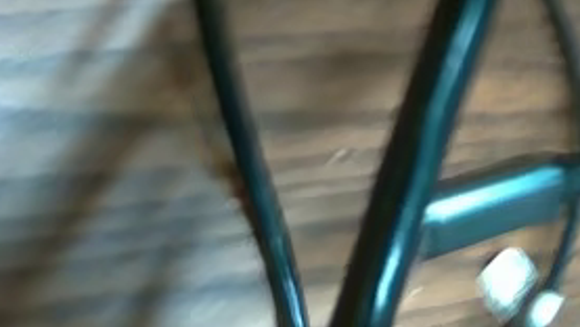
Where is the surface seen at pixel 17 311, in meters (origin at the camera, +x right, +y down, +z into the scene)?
(-0.043, 0.024, 0.110)

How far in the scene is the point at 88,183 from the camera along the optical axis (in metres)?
0.118

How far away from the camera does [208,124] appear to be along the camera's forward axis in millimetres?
128

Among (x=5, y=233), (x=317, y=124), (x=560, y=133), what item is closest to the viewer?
(x=5, y=233)

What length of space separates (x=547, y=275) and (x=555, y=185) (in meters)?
0.021

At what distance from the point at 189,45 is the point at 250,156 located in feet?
0.078

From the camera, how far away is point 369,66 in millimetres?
143

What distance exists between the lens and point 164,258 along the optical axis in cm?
12.0

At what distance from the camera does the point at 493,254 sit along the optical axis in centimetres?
14.4

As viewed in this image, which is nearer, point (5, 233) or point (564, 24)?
point (5, 233)

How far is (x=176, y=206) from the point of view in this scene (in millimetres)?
123

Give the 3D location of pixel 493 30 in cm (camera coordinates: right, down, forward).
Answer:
(4.7, -3.1, 15.6)

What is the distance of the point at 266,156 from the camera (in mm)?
131

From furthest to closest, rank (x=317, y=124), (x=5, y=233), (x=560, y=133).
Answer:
(x=560, y=133), (x=317, y=124), (x=5, y=233)

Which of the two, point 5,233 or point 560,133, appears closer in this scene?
point 5,233

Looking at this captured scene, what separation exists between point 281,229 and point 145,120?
32 millimetres

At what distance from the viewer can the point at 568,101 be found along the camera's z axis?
16.1 cm

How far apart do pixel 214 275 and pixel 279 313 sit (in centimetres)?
1.4

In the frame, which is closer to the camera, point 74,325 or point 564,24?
point 74,325

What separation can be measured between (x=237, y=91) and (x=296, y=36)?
0.018m

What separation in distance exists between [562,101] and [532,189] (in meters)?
0.025

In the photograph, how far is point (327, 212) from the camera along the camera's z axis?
5.23 inches

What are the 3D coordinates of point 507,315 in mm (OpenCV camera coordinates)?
(47, 32, 142)
